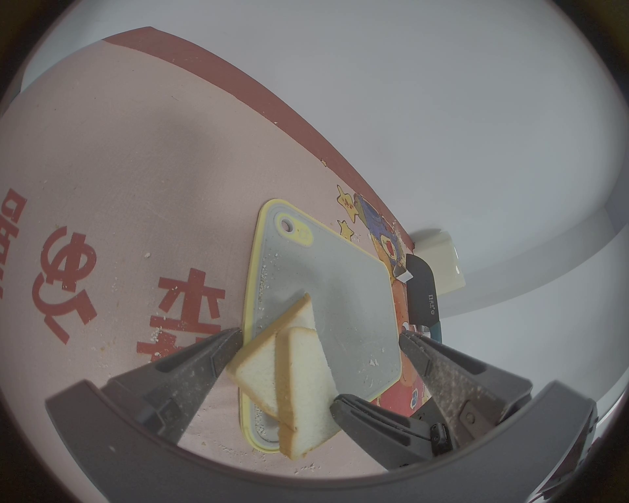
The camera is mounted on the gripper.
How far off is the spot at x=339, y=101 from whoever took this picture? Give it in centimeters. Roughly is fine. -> 25cm.
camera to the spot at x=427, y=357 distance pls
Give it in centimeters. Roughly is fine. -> 6cm.
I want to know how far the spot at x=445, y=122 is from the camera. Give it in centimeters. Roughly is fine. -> 26cm.
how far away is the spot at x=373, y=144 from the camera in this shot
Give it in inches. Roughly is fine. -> 13in.
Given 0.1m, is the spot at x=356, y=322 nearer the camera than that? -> No.
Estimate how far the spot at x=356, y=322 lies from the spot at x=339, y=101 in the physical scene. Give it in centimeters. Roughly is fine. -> 36cm.
